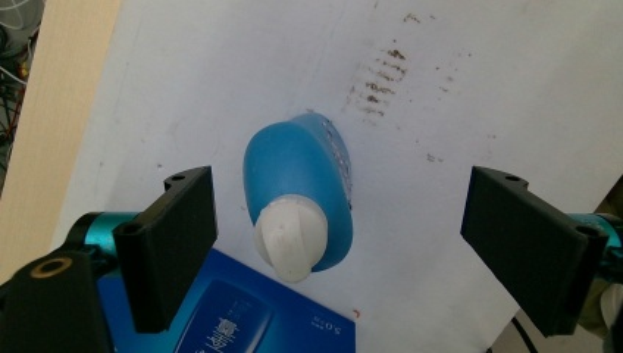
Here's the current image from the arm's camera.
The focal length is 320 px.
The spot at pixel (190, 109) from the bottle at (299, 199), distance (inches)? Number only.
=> 9.2
